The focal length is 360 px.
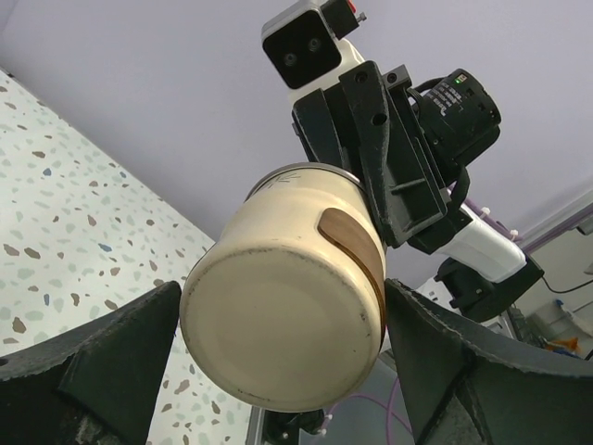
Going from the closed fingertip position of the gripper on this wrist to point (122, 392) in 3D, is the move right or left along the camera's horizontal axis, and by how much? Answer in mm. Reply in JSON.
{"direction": "left", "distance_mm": 42}

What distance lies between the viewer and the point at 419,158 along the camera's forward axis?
213mm

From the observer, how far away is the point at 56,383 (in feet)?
0.24

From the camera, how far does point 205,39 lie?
2.144 ft

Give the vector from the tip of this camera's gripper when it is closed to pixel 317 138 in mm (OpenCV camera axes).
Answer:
(17, -74, 59)

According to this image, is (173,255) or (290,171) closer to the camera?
(290,171)

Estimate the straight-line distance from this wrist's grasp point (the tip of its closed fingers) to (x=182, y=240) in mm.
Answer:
612

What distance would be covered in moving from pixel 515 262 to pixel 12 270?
0.63 meters

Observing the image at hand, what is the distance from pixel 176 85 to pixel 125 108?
0.12 m

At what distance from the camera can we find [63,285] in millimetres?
472

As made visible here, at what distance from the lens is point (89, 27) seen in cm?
65.6

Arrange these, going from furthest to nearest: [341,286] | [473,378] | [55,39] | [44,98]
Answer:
[44,98] → [55,39] → [341,286] → [473,378]

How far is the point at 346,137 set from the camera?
0.662ft

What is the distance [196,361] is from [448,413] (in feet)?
0.25

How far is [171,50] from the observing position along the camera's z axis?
66.5cm

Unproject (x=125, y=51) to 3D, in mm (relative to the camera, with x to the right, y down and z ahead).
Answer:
(-332, -327, 671)

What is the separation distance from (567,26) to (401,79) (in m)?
0.59

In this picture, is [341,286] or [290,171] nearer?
[341,286]

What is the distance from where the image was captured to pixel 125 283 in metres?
0.55

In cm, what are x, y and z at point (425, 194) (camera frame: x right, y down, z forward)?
(7.0, -1.8, 20.5)

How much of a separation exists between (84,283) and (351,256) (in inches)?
20.00

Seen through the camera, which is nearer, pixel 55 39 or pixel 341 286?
pixel 341 286

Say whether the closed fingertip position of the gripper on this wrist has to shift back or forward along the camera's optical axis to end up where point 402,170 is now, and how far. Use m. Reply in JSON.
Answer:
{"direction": "forward", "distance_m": 0.060}

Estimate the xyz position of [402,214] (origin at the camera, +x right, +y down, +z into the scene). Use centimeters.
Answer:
(5.2, -0.6, 18.8)

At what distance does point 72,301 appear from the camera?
18.40 inches

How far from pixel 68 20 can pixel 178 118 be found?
250mm

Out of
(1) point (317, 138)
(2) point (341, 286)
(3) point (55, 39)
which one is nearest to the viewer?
(2) point (341, 286)
